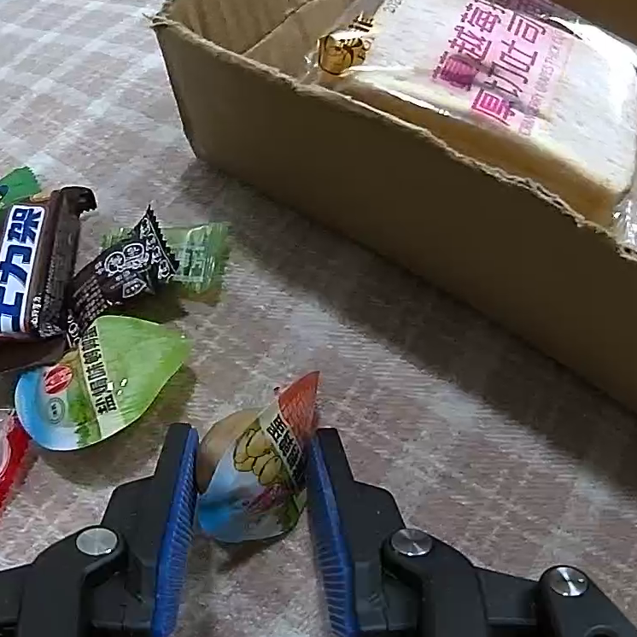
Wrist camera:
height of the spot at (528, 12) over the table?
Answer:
approx. 5.2 cm
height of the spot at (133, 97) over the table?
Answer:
approx. 0.0 cm
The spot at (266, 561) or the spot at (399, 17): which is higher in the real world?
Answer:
the spot at (399, 17)
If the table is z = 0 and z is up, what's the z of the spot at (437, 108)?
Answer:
approx. 3.7 cm
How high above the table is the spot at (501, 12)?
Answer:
approx. 5.2 cm
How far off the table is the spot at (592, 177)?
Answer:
approx. 3.5 cm
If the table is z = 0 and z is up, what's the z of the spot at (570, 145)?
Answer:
approx. 3.7 cm
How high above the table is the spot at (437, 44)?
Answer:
approx. 4.7 cm
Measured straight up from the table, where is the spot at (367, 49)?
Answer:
approx. 4.6 cm
